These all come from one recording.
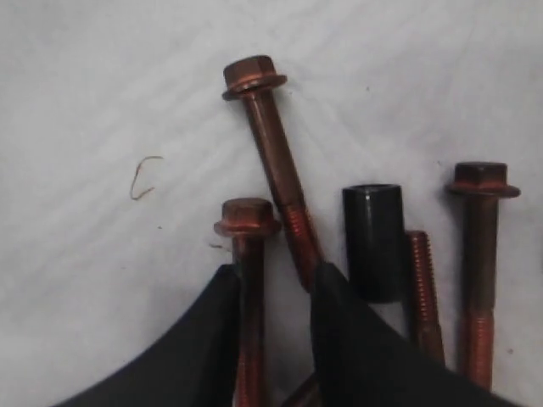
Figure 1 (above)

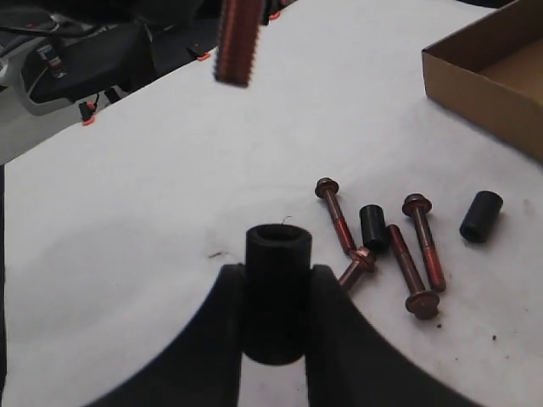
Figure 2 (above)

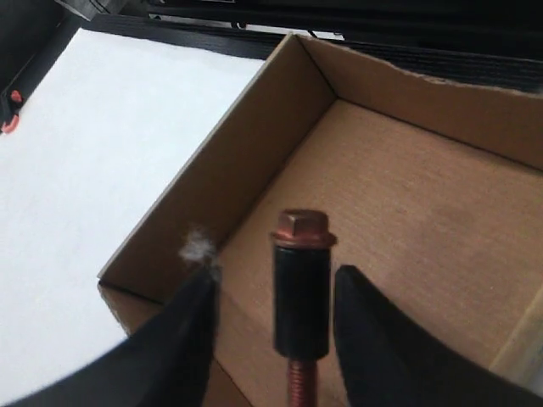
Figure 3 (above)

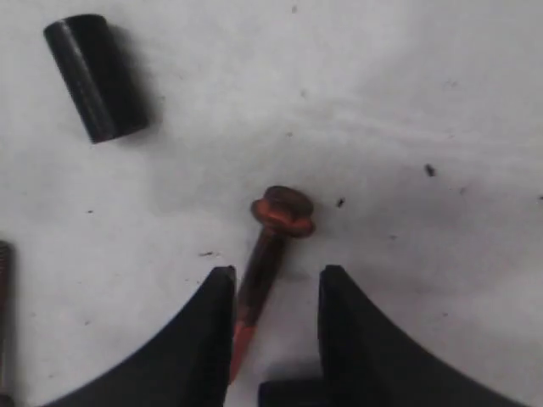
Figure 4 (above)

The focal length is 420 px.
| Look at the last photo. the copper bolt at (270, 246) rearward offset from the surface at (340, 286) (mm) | 28 |
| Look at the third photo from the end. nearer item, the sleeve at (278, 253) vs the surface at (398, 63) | sleeve at (278, 253) |
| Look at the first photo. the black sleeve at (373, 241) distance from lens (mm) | 120 |
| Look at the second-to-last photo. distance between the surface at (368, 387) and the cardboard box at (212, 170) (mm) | 134 |
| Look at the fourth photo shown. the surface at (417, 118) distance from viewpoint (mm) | 127 |
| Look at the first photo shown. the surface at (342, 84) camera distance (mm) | 128 |
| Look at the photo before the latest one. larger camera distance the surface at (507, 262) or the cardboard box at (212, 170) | cardboard box at (212, 170) |
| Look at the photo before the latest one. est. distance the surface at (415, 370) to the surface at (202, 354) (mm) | 50 |
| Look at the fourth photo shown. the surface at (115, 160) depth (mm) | 139 |
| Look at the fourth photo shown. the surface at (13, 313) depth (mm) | 158 |
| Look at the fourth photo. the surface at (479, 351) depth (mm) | 142 |
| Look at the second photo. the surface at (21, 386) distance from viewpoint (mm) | 320 |
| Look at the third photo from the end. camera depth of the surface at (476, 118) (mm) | 349 |
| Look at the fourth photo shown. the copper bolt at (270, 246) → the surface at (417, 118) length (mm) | 61 |
